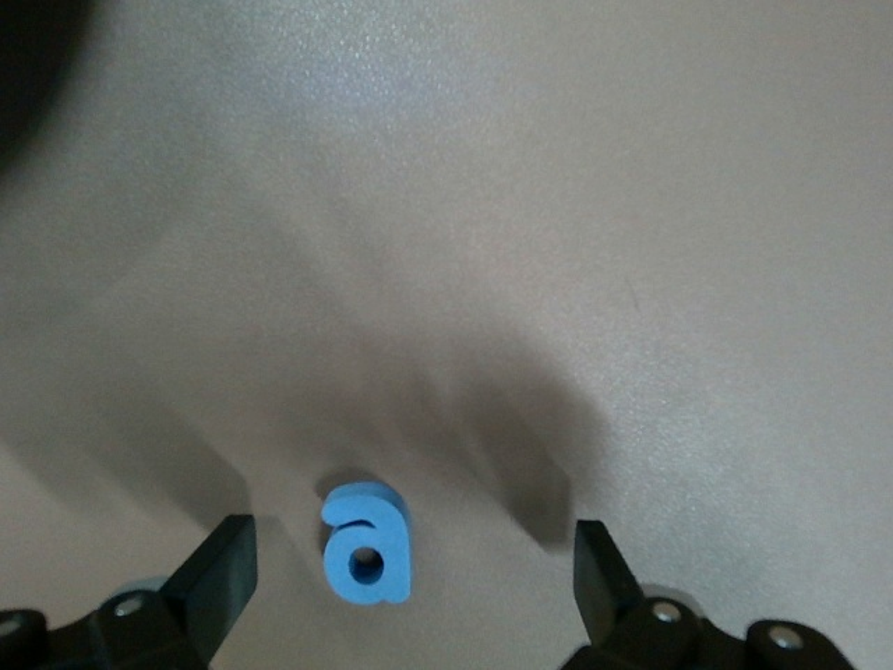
Query: Which way is the blue letter from the fingertips, left or right, and how far? Give it in cm. Return JSON. Count right as positive.
Result: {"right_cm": -1.3}
